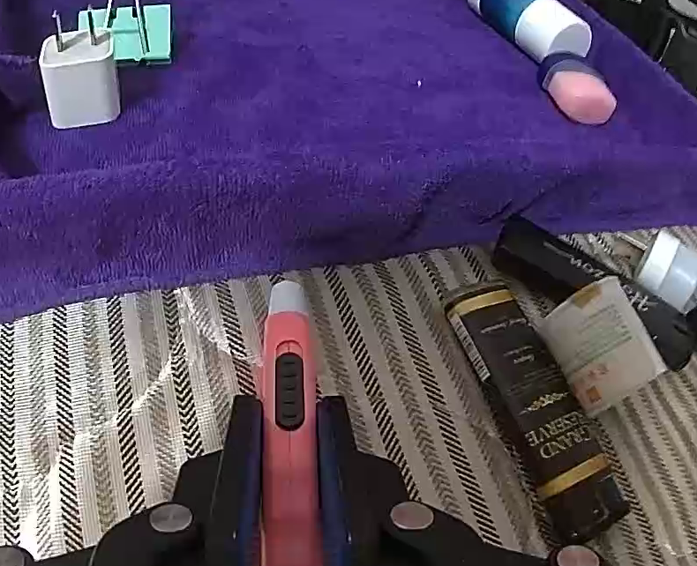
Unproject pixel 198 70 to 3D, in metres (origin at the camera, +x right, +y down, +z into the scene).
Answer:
(-0.061, -0.088, 0.207)

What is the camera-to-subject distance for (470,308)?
0.151 m

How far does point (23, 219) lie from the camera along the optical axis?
0.112 meters

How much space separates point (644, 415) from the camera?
149 mm

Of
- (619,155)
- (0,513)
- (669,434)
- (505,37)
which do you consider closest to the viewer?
(0,513)

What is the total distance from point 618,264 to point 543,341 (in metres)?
0.068

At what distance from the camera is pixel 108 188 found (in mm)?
119

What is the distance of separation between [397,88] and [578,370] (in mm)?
144

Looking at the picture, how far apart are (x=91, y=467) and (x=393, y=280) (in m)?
0.099

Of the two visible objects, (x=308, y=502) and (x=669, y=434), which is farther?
(x=669, y=434)

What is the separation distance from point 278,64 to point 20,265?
144 millimetres

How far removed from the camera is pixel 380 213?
0.148 meters

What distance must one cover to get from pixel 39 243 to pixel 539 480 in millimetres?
139

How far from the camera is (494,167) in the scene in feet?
0.493

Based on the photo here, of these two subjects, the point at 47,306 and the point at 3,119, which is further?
the point at 3,119

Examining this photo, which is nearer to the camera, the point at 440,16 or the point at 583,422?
the point at 583,422

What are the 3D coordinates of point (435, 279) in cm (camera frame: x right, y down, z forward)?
(2.7, -0.1, 16.5)

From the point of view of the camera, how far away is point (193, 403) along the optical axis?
12.8 centimetres

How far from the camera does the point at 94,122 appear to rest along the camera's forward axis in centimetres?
17.5

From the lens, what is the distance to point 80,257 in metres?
0.127

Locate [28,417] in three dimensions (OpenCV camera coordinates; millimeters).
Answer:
(-78, 34, 114)

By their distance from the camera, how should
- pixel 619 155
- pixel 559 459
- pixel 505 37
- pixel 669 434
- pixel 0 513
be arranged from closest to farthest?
pixel 0 513, pixel 559 459, pixel 669 434, pixel 619 155, pixel 505 37

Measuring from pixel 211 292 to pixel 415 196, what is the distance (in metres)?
0.063
